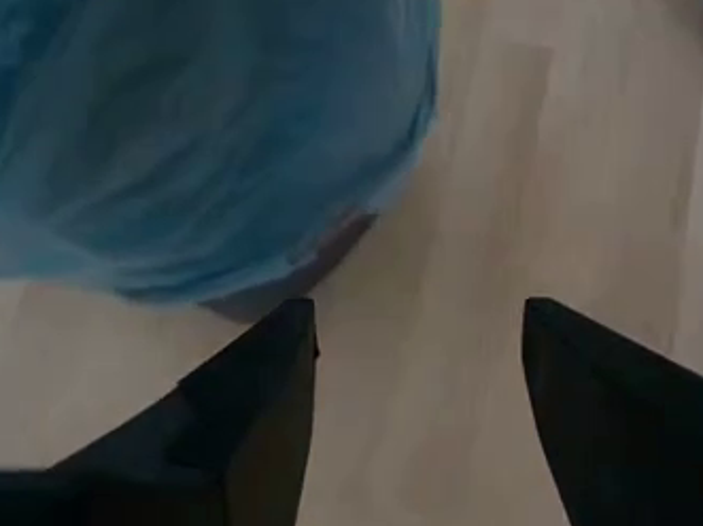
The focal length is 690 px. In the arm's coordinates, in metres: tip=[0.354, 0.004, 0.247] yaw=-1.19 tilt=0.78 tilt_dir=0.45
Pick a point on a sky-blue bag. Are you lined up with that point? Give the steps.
Sky-blue bag: at (83, 58)
Going straight down, the gripper lands at: (425, 462)
Offset right in the picture ≈ -0.058 m
Offset up in the picture ≈ 0.047 m
Picture right, in the arm's axes = (cos(yaw), sin(yaw)) = (cos(-1.19), sin(-1.19)) = (0.372, -0.928)
Picture up, in the arm's axes = (-sin(yaw), cos(yaw)) = (0.928, 0.372)
Move = offset right × picture right + offset up × picture up = -0.058 × (0.372, -0.928) + 0.047 × (0.928, 0.372) = (0.022, 0.071) m
Target = tip + move = (0.354, 0.004) + (0.022, 0.071) = (0.376, 0.075) m
Distance to move = √(0.022² + 0.071²) = 0.074 m
Lined up (within 0.02 m)? 0.074 ≥ 0.02, so no
